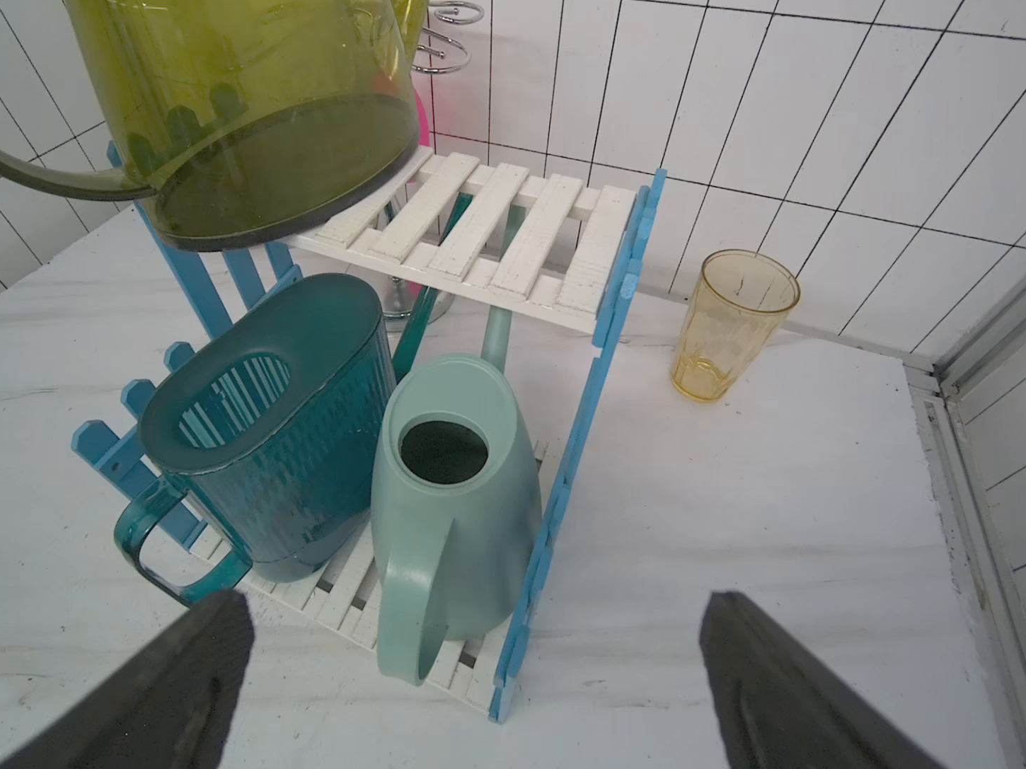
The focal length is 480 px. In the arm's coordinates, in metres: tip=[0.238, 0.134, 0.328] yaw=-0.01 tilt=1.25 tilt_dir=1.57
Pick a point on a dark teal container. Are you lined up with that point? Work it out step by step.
Dark teal container: pixel (270, 419)
Where the gripper would land if lowered vertically: below the image
Offset right in the image ~ -0.123 m
Offset up in the image ~ 0.131 m
Image right, in the arm's axes = (cos(yaw), sin(yaw)) = (cos(-0.01), sin(-0.01)) = (1.000, -0.010)
Image up, in the arm's axes = (-sin(yaw), cos(yaw)) = (0.010, 1.000)
Move = offset right * image right + offset up * image up = -0.123 * (1.000, -0.010) + 0.131 * (0.010, 1.000) = (-0.122, 0.132) m
Goal = tip + move = (0.238, 0.134) + (-0.122, 0.132) = (0.116, 0.266) m
Length of the move = sqrt((-0.122)**2 + 0.132**2) = 0.180 m
Lined up (within 0.02 m)? 0.180 >= 0.02, so no
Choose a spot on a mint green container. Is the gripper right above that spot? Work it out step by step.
Mint green container: pixel (455, 492)
Where the gripper would land if lowered vertically: below the image
Offset right in the image ~ -0.016 m
Offset up in the image ~ 0.097 m
Image right, in the arm's axes = (cos(yaw), sin(yaw)) = (cos(-0.01), sin(-0.01)) = (1.000, -0.010)
Image up, in the arm's axes = (-sin(yaw), cos(yaw)) = (0.010, 1.000)
Move = offset right * image right + offset up * image up = -0.016 * (1.000, -0.010) + 0.097 * (0.010, 1.000) = (-0.015, 0.097) m
Goal = tip + move = (0.238, 0.134) + (-0.015, 0.097) = (0.223, 0.231) m
Length of the move = sqrt((-0.015)**2 + 0.097**2) = 0.098 m
Lined up (within 0.02 m)? 0.098 >= 0.02, so no
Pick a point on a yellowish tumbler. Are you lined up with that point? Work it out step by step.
Yellowish tumbler: pixel (734, 325)
Where the gripper would land if lowered vertically: below the image
Offset right in the image ~ 0.225 m
Offset up in the image ~ 0.288 m
Image right, in the arm's axes = (cos(yaw), sin(yaw)) = (cos(-0.01), sin(-0.01)) = (1.000, -0.010)
Image up, in the arm's axes = (-sin(yaw), cos(yaw)) = (0.010, 1.000)
Move = offset right * image right + offset up * image up = 0.225 * (1.000, -0.010) + 0.288 * (0.010, 1.000) = (0.228, 0.286) m
Goal = tip + move = (0.238, 0.134) + (0.228, 0.286) = (0.466, 0.420) m
Length of the move = sqrt(0.228**2 + 0.286**2) = 0.366 m
Lined up (within 0.02 m)? 0.366 >= 0.02, so no
